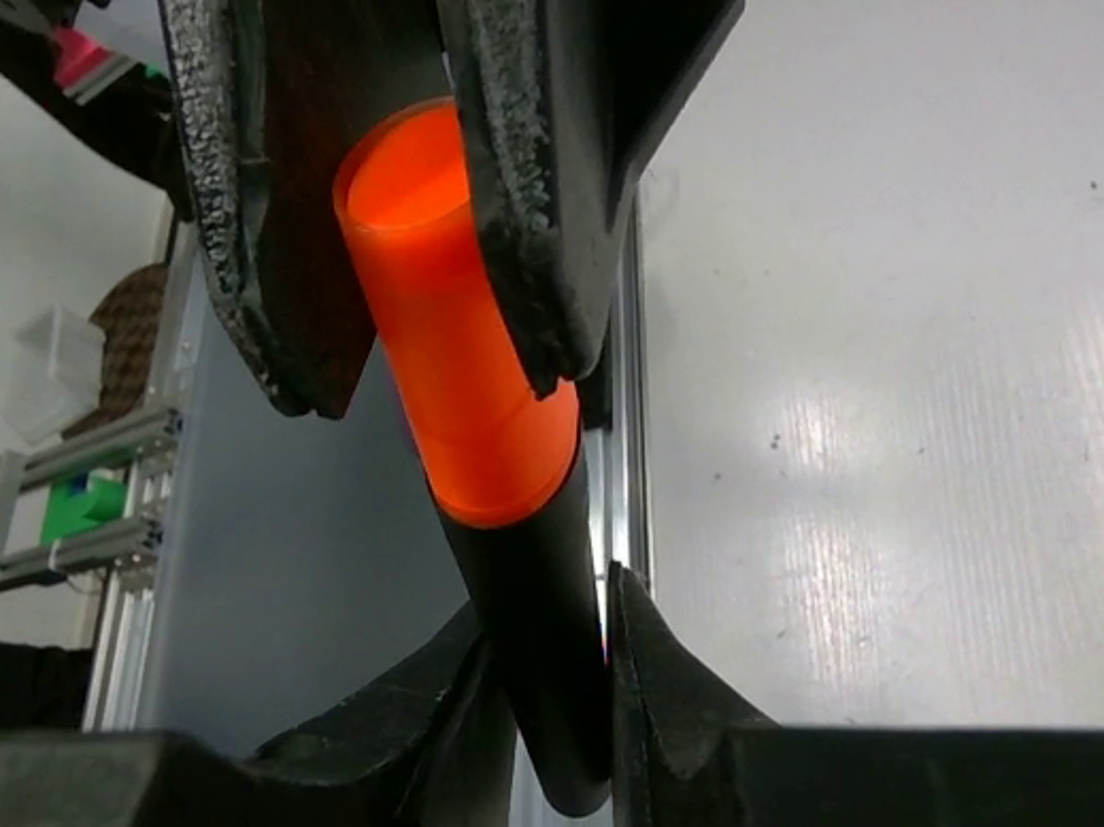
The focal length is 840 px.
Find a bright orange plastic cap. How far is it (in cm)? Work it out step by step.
Pixel: (498, 449)
Opposite edges: (392, 120), (529, 514)
Span in pixels = √((529 - 392)² + (514 - 120)²) = 417 px
True span ≈ 4.0 cm
Distance = focal length × true span / span in pixels = 840 × 4.0 / 417 = 8.1 cm
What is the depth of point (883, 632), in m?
0.434
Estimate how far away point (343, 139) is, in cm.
7.1
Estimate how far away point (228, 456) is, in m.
0.787
